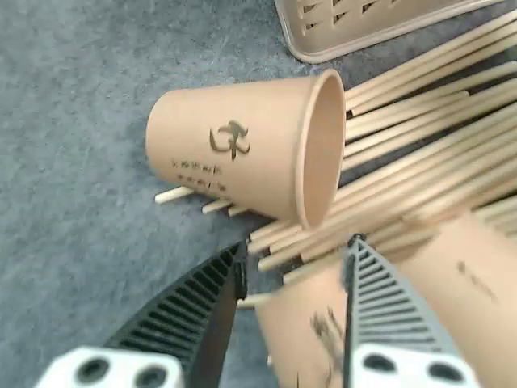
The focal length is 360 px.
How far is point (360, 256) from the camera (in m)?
0.116
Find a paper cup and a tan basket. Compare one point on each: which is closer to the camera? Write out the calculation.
Paper cup: at (257, 145), depth ≈ 15.4 cm
Tan basket: at (324, 30), depth ≈ 20.3 cm
Compare the depths: 15.4 < 20.3
Answer: paper cup
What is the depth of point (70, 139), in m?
0.260
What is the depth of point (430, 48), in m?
0.215
